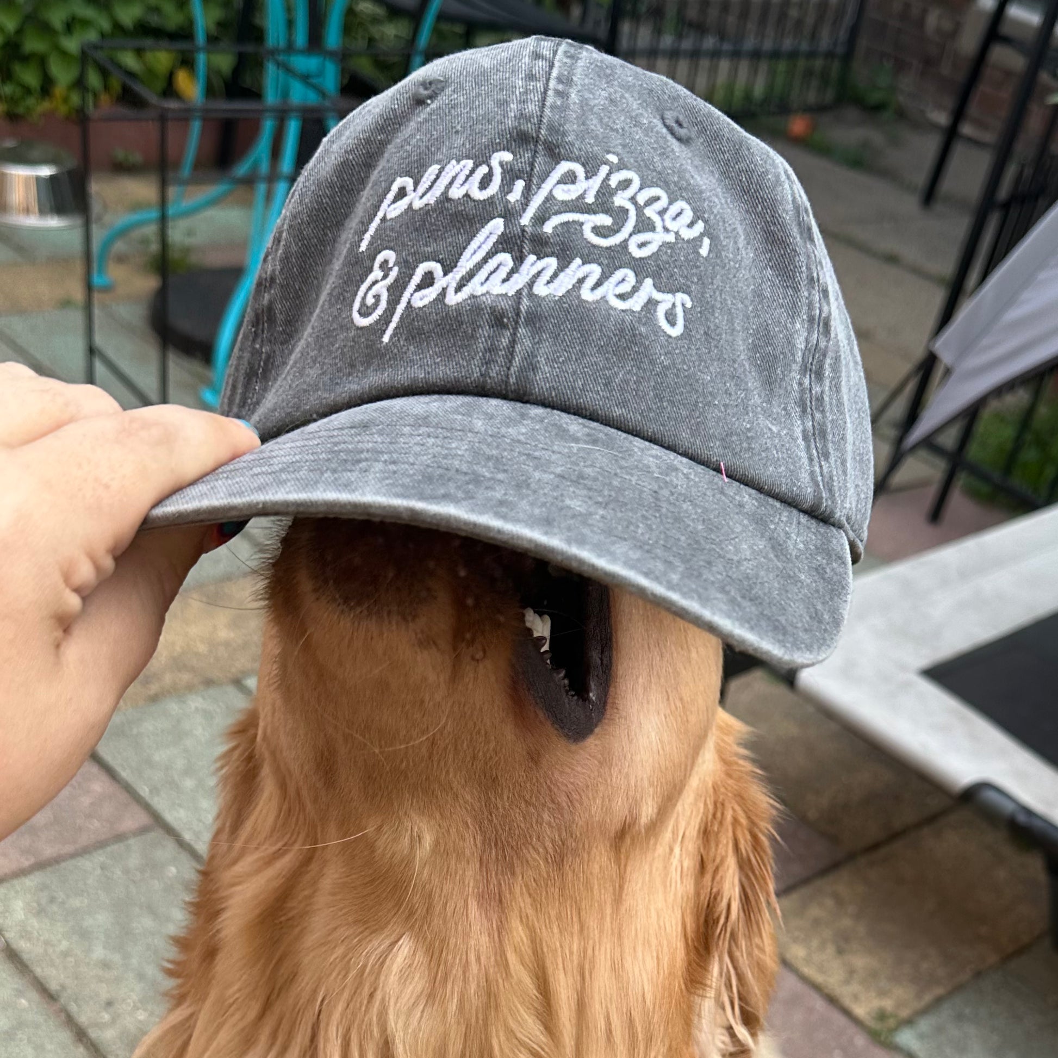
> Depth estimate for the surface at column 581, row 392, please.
548 mm or so.
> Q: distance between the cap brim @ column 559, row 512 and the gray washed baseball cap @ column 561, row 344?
It's about 62 mm.
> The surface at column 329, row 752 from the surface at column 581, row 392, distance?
126 mm or so.
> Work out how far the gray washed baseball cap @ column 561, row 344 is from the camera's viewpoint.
The gray washed baseball cap @ column 561, row 344 sits about 551 mm away.
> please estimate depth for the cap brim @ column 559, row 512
Its depth is about 509 mm.
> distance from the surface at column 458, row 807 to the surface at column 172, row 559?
108 mm
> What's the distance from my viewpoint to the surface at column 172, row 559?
I'd say 581 mm.
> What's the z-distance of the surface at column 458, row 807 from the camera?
The surface at column 458, row 807 sits about 572 mm away.
